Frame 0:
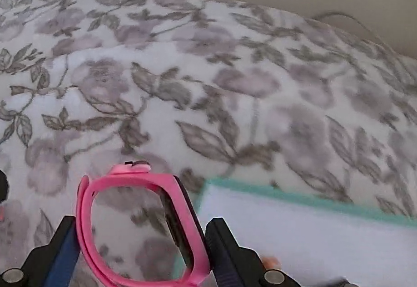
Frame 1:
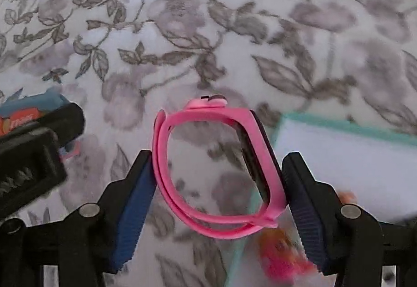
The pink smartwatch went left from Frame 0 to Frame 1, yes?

no

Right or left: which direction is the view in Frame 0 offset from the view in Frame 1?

right

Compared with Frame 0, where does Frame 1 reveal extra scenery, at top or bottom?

bottom

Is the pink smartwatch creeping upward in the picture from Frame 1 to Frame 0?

no

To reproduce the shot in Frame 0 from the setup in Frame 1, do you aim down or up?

up

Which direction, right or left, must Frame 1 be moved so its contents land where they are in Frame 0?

left

